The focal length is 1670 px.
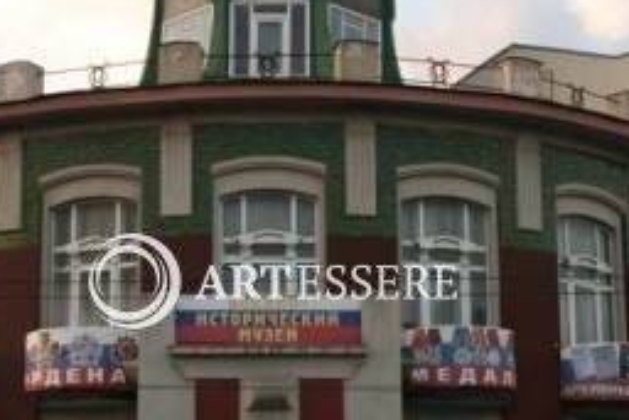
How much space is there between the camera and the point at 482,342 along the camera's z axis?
25.8m

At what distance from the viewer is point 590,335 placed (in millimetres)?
28310

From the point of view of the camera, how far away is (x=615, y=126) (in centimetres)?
2849

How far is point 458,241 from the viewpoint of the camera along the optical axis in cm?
2732

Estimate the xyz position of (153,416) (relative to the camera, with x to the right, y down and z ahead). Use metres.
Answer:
(-2.28, 2.93, 23.61)

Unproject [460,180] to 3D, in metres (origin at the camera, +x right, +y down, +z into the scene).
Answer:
(2.38, -0.48, 27.36)

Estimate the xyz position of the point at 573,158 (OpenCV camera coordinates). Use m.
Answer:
(4.39, -0.87, 28.56)

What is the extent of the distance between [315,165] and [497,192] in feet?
10.4

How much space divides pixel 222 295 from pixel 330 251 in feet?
6.48

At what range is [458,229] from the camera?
2749 cm

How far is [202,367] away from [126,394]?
233 cm

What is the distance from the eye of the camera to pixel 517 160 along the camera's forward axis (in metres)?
27.9

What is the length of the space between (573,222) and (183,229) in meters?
6.88

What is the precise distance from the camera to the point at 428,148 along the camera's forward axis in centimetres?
2731

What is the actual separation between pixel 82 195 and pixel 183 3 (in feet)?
24.0

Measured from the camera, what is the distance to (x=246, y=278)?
1036 inches

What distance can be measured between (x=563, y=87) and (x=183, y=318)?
11.2 m

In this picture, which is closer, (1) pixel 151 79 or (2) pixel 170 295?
(2) pixel 170 295

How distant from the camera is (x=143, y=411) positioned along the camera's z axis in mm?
23611

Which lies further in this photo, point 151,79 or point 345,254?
point 151,79
